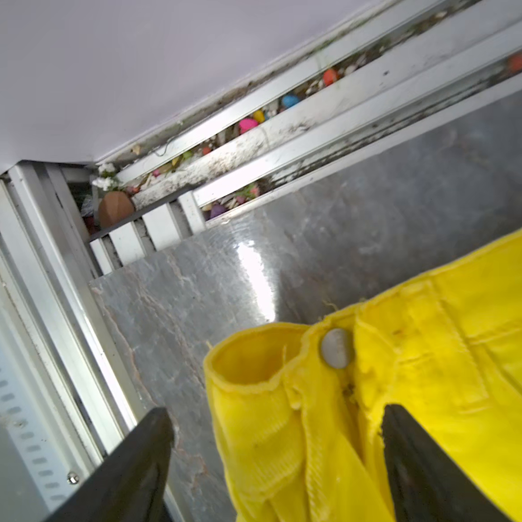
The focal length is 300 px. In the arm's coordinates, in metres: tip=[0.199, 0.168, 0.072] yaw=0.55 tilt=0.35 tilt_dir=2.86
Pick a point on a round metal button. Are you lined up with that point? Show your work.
Round metal button: at (336, 347)
Where the gripper would land: (297, 330)
Offset right in the image ≈ 0.020 m
Offset up in the image ≈ 0.004 m
Image right, in the arm's axes = (cos(yaw), sin(yaw)) = (cos(0.55), sin(0.55)) = (0.853, 0.523)
Image up, in the arm's axes = (-sin(yaw), cos(yaw)) = (-0.523, 0.853)
Move = offset right * image right + offset up * image up = 0.020 * (0.853, 0.523) + 0.004 * (-0.523, 0.853) = (0.015, 0.014) m
Target = tip + move = (0.199, 0.168) + (0.015, 0.014) = (0.214, 0.182) m
Distance to move = sqrt(0.015^2 + 0.014^2) = 0.021 m
Lined up (within 0.02 m)? 0.021 >= 0.02, so no
